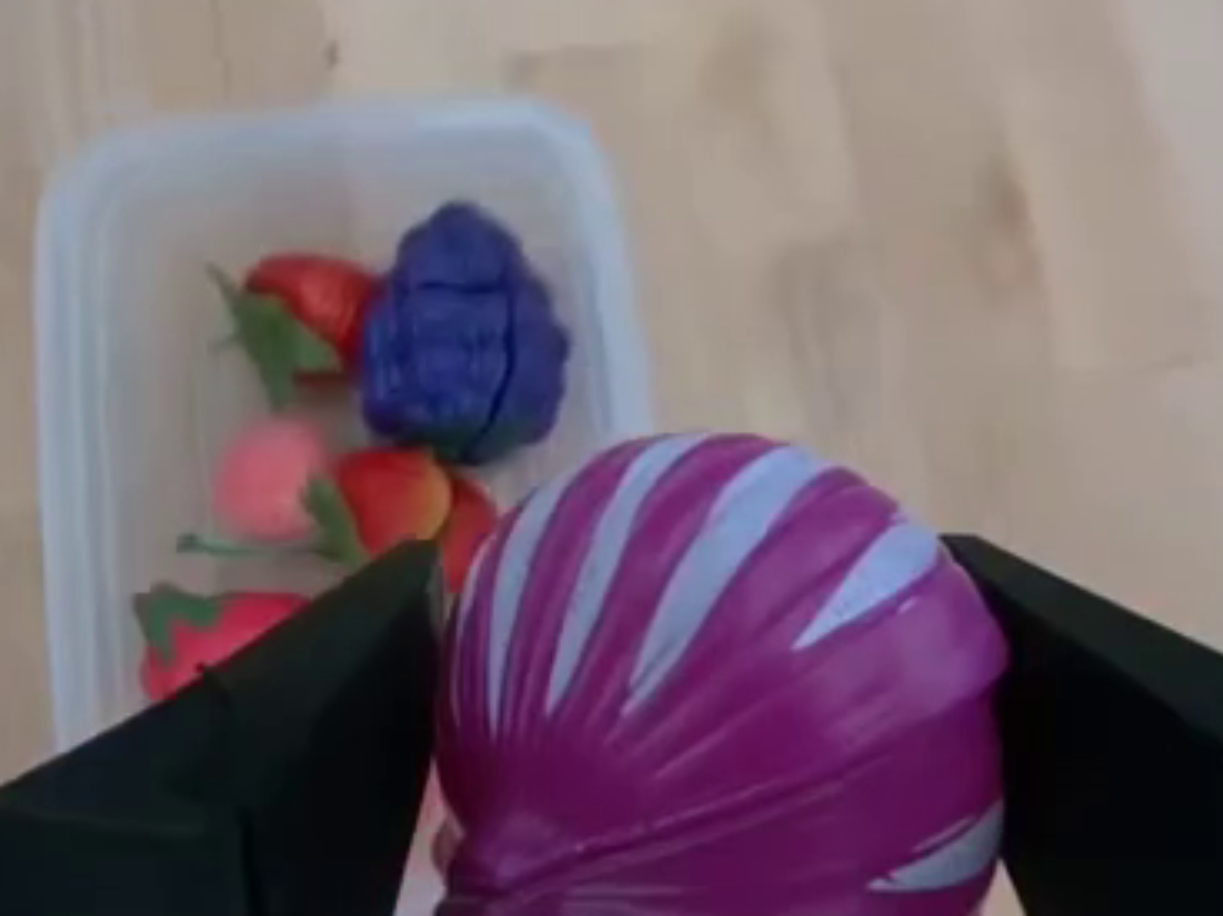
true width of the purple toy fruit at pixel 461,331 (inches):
1.8
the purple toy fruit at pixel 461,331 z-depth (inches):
9.3
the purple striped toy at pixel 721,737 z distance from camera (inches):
3.1
